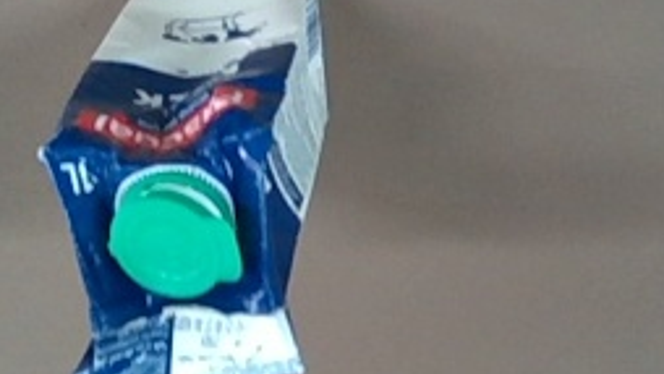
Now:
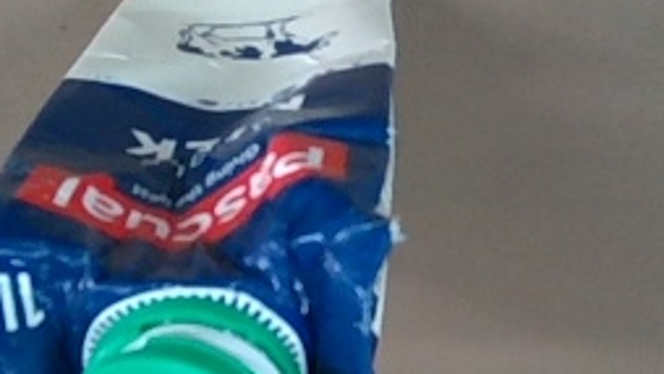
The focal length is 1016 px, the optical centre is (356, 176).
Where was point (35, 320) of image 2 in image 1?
[88, 188]
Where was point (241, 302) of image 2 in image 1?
[196, 172]
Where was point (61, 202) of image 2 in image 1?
[98, 128]
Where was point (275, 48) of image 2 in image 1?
[227, 34]
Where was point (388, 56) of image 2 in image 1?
[296, 37]
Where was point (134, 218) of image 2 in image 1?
[139, 136]
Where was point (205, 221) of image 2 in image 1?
[178, 136]
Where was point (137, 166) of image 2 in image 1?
[139, 110]
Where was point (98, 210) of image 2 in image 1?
[118, 132]
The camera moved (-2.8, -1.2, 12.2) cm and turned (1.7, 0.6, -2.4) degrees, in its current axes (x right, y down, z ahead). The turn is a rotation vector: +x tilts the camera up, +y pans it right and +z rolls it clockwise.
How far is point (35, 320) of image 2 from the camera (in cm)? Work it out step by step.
In image 1: (88, 188)
Lens distortion: small
With the camera's turn undone = (88, 188) rotated by (-1.7, -0.6, 2.4) degrees = (76, 207)
Shift in y = 207 − 320 = -113 px
Pixels from centre = 207 − 176 = 31 px
Depth = (focal length × move down − pixels from centre × move ahead) ÷ shift = (1016 × (-1.2) − 31 × 12.2) ÷ (-113) = (-1219.2 − 378.2) ÷ (-113) = -1597.4 ÷ (-113) = 14.1 cm
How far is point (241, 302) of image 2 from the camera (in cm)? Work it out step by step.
In image 1: (196, 172)
Lens distortion: small
With the camera's turn undone = (196, 172) rotated by (-1.7, -0.6, 2.4) degrees = (185, 195)
Shift in y = 195 − 302 = -107 px
Pixels from centre = 195 − 176 = 19 px
Depth = (focal length × move down − pixels from centre × move ahead) ÷ shift = (1016 × (-1.2) − 19 × 12.2) ÷ (-107) = (-1219.2 − 231.8) ÷ (-107) = -1451 ÷ (-107) = 13.6 cm
